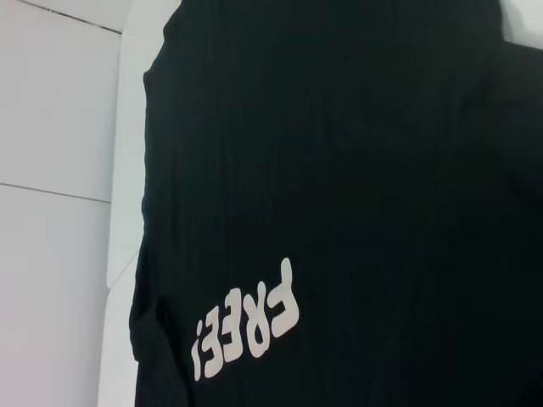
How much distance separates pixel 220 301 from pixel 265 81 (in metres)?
0.182

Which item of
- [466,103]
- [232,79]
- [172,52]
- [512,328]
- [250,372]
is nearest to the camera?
[512,328]

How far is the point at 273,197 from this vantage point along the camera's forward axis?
0.368 metres

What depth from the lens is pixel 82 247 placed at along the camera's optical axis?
0.908 metres

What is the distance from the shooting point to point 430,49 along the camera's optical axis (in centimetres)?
24.6

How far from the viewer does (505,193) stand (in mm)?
196

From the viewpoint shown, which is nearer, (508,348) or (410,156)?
(508,348)

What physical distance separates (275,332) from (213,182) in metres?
0.187

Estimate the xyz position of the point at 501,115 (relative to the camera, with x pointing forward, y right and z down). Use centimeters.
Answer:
(20.4, 8.8, -3.5)

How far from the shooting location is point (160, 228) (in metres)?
0.602

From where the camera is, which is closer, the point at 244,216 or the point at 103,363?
the point at 244,216

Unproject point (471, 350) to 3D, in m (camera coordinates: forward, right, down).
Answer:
(0.199, 0.075, 0.056)

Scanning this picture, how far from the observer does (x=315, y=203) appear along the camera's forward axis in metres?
0.317

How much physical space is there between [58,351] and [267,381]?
61.4cm

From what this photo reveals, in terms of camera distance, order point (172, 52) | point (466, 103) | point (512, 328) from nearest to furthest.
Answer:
1. point (512, 328)
2. point (466, 103)
3. point (172, 52)

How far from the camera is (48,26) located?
102.7 centimetres

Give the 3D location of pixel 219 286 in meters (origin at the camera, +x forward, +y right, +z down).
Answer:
(0.428, -0.048, 0.068)

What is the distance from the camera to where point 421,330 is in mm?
224

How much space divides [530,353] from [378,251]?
92mm

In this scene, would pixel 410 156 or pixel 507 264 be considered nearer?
pixel 507 264

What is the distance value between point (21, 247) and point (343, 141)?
729 mm

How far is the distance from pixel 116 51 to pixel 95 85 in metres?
0.103

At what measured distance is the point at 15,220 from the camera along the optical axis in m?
0.867
